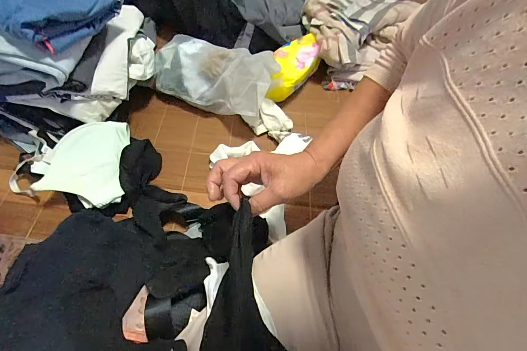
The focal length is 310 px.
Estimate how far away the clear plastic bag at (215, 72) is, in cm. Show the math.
Edge pixels: (154, 64), (270, 85)
Actual size ≈ 25.0 cm
Size in the image = √((270 - 154)² + (85 - 64)²) = 118 px
Depth = focal length · actual size / size in the image = 310 · 25.0 / 118 = 65.7 cm
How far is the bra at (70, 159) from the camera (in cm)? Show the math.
Edge pixels: (8, 181), (120, 182)
Actual size ≈ 20.3 cm
Size in the image = √((120 - 8)² + (182 - 181)²) = 112 px
Depth = focal length · actual size / size in the image = 310 · 20.3 / 112 = 56.2 cm
